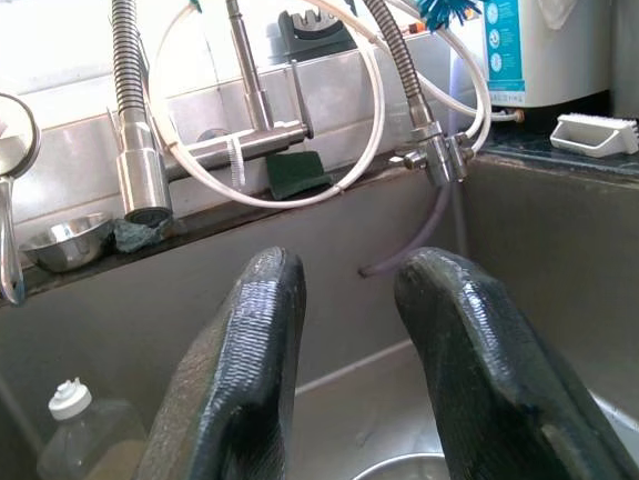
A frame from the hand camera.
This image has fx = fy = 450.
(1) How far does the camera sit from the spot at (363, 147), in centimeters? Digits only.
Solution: 51.5
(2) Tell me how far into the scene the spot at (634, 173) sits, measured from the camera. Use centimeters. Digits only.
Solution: 31.0
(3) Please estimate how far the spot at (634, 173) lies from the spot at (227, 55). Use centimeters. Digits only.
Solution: 37.5
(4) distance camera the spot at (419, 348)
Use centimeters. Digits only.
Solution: 9.5
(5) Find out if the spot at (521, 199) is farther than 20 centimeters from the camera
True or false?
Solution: true
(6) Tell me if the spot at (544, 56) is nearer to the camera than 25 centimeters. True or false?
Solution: false
